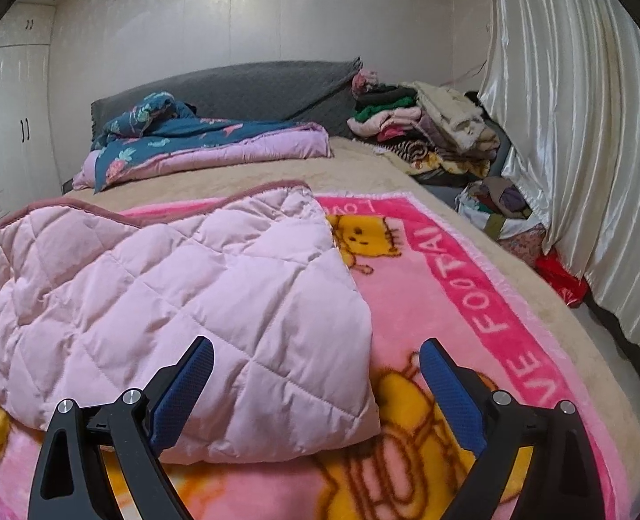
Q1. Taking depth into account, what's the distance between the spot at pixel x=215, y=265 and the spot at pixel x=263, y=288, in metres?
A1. 0.059 m.

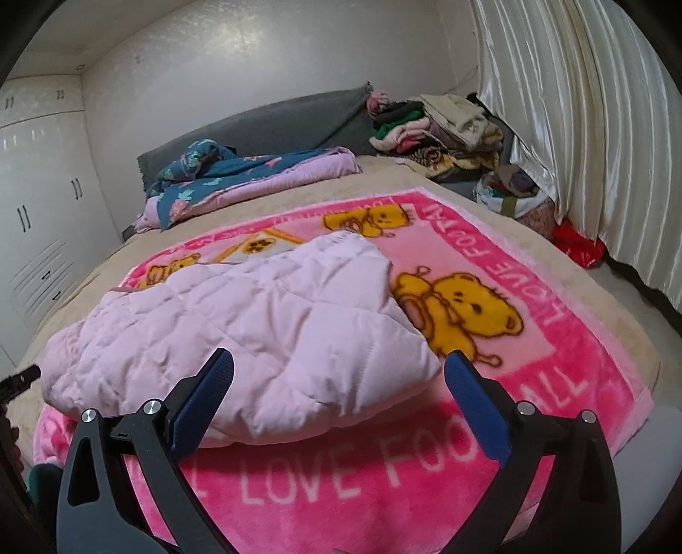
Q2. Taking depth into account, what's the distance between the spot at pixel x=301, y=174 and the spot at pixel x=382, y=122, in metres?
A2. 0.798 m.

